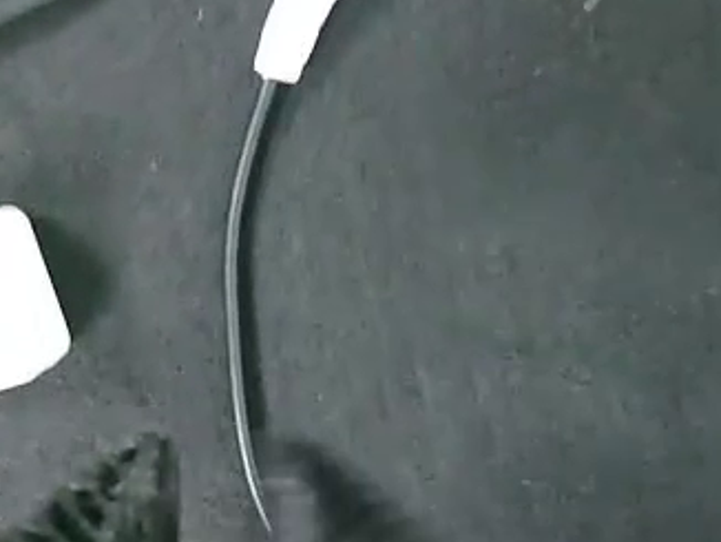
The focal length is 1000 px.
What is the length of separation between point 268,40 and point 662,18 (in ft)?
0.227

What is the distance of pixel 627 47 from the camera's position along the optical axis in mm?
187

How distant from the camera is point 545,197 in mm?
189

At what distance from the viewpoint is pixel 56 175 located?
0.184 metres

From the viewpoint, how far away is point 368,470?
19.4cm

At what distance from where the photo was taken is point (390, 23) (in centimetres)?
18.4

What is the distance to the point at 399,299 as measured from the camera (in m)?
0.190

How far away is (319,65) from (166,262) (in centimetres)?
4.6

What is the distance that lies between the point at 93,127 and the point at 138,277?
29 millimetres

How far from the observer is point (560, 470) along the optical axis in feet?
0.643

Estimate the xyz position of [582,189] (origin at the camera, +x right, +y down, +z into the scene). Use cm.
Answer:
(4.0, -1.5, 19.0)

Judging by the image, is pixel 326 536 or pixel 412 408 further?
pixel 412 408

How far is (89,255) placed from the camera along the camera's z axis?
0.186m

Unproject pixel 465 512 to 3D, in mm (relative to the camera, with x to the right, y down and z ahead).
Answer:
(20, 47, 196)

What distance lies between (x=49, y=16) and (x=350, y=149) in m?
0.060

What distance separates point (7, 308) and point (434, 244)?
3.11 inches

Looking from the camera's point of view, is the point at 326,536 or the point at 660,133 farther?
the point at 660,133

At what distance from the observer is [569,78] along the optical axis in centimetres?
18.7

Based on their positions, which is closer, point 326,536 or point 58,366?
point 326,536

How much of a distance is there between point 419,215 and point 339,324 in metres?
0.025

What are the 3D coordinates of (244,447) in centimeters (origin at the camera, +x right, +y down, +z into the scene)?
(-2.2, 3.4, 19.2)
